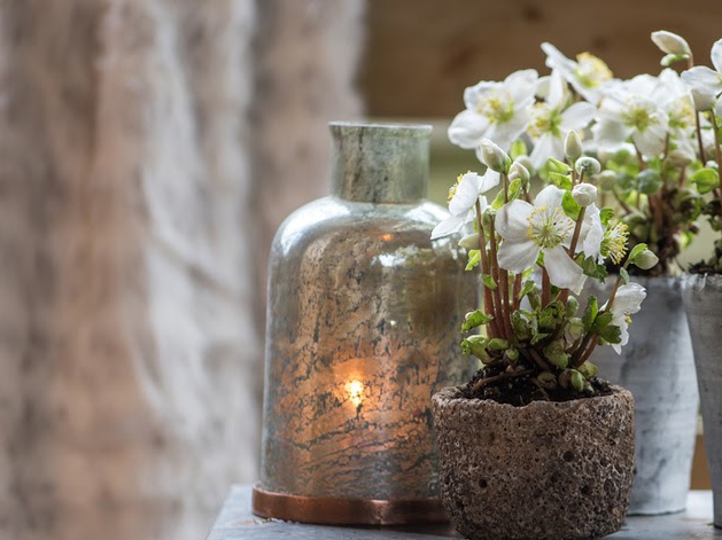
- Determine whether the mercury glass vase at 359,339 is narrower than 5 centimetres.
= no
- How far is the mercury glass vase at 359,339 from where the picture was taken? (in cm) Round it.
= 101
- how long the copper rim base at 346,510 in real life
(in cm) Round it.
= 11
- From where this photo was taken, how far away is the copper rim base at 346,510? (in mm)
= 1012
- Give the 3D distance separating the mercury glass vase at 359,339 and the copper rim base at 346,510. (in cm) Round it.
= 10
